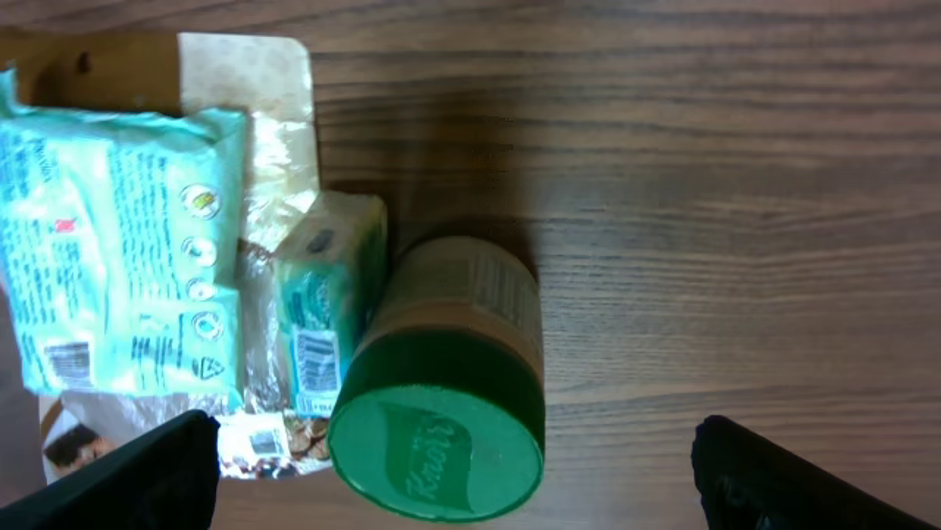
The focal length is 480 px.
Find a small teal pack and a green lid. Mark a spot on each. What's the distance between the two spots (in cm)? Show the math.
Small teal pack: pixel (331, 252), depth ~ 15.1 cm
Green lid: pixel (435, 440), depth ~ 13.7 cm
Difference across the image ~ 6.4 cm
Depth difference = 15.1 - 13.7 = 1.4 cm
Total distance = sqrt(difference across the image**2 + depth difference**2) = sqrt(6.4**2 + 1.4**2) = 6.6 cm
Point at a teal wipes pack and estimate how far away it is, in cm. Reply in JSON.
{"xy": [122, 181], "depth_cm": 15.5}
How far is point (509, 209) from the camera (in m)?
0.19
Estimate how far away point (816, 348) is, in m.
0.21
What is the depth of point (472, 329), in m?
0.14
